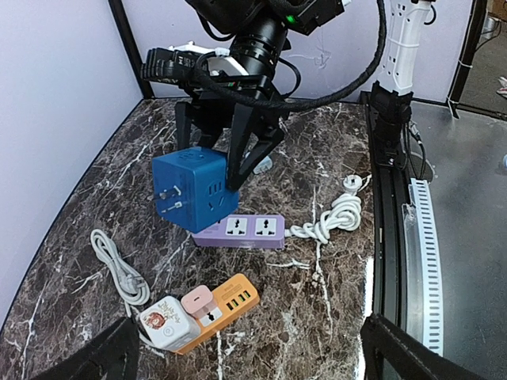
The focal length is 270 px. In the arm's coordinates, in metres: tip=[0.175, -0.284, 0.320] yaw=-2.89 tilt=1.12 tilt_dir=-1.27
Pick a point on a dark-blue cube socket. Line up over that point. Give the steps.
Dark-blue cube socket: pixel (192, 197)
Spot straight below the gripper: (276, 369)
Error right in the picture ~ -0.054 m
Error up in the picture ~ 0.119 m
Picture right, in the arm's axes = (cos(yaw), sin(yaw)) = (cos(-2.89), sin(-2.89)) = (-0.969, -0.249)
Picture up, in the arm's axes = (-sin(yaw), cos(yaw)) = (0.249, -0.969)
Move = error right * picture right + error up * picture up = -0.054 * (-0.969, -0.249) + 0.119 * (0.249, -0.969) = (0.082, -0.102) m
Target = tip + move = (0.175, -0.284) + (0.082, -0.102) = (0.257, -0.386) m
Distance to move = sqrt(0.082**2 + (-0.102)**2) = 0.131 m
Lined up before moving (within 0.02 m)? 0.131 >= 0.02, so no
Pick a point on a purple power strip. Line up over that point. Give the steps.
Purple power strip: pixel (240, 231)
Spot straight below the gripper: (276, 369)
Error right in the picture ~ -0.049 m
Error up in the picture ~ 0.220 m
Picture right, in the arm's axes = (cos(yaw), sin(yaw)) = (cos(-2.89), sin(-2.89)) = (-0.969, -0.249)
Picture up, in the arm's axes = (-sin(yaw), cos(yaw)) = (0.249, -0.969)
Move = error right * picture right + error up * picture up = -0.049 * (-0.969, -0.249) + 0.220 * (0.249, -0.969) = (0.102, -0.201) m
Target = tip + move = (0.175, -0.284) + (0.102, -0.201) = (0.277, -0.485) m
Distance to move = sqrt(0.102**2 + (-0.201)**2) = 0.225 m
Lined up before moving (within 0.02 m)? 0.225 >= 0.02, so no
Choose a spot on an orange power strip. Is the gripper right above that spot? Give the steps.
Orange power strip: pixel (236, 296)
Spot straight below the gripper: (276, 369)
Error right in the picture ~ -0.054 m
Error up in the picture ~ 0.108 m
Picture right, in the arm's axes = (cos(yaw), sin(yaw)) = (cos(-2.89), sin(-2.89)) = (-0.969, -0.249)
Picture up, in the arm's axes = (-sin(yaw), cos(yaw)) = (0.249, -0.969)
Move = error right * picture right + error up * picture up = -0.054 * (-0.969, -0.249) + 0.108 * (0.249, -0.969) = (0.079, -0.091) m
Target = tip + move = (0.175, -0.284) + (0.079, -0.091) = (0.254, -0.375) m
Distance to move = sqrt(0.079**2 + (-0.091)**2) = 0.121 m
Lined up (within 0.02 m)? 0.121 >= 0.02, so no
